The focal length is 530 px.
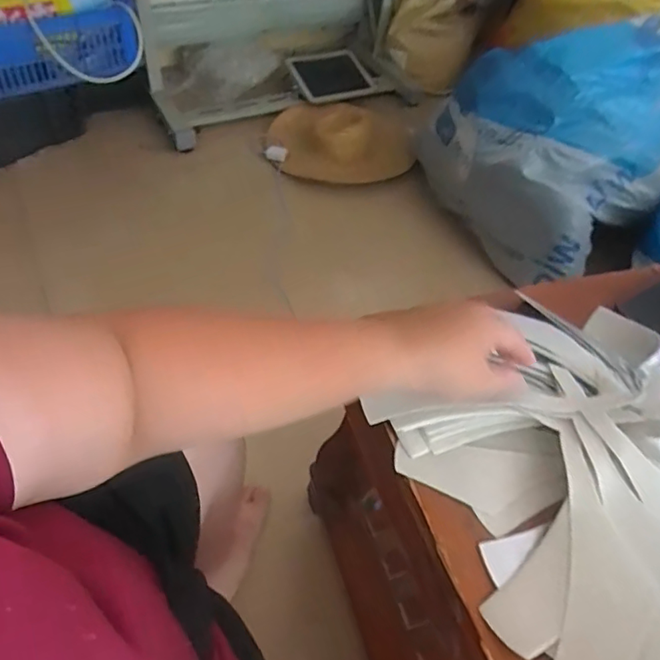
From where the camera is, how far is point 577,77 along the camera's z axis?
101.9cm

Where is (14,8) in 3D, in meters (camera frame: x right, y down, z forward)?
(-0.675, -0.688, 1.069)

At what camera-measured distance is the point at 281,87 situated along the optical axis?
64.84 inches

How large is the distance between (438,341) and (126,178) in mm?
1254

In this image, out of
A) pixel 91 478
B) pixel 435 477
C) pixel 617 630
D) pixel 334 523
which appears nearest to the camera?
pixel 91 478

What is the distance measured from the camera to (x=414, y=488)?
1.427 ft

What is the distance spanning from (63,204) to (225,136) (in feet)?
1.57

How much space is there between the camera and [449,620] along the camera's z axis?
2.290ft

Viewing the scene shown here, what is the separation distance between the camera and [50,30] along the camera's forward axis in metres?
1.09

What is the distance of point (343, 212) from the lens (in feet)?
4.80

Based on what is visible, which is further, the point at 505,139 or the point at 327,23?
the point at 327,23

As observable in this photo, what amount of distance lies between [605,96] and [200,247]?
1072 mm

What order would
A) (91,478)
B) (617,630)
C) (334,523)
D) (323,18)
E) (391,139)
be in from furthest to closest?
(323,18) → (391,139) → (334,523) → (617,630) → (91,478)

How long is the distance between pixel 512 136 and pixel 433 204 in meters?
0.33

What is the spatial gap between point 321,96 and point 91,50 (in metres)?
0.67

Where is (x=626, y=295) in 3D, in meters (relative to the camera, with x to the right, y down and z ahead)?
(0.341, -0.041, 0.626)

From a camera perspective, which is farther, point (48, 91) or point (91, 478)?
point (48, 91)

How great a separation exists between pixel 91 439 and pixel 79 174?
1.25 meters

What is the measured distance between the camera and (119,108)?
135.3 cm

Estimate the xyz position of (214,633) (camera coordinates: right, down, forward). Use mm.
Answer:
(-78, 202, 362)

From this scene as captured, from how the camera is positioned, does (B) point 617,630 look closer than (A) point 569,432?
Yes

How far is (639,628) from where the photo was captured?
367 millimetres

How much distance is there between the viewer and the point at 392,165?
55.23 inches
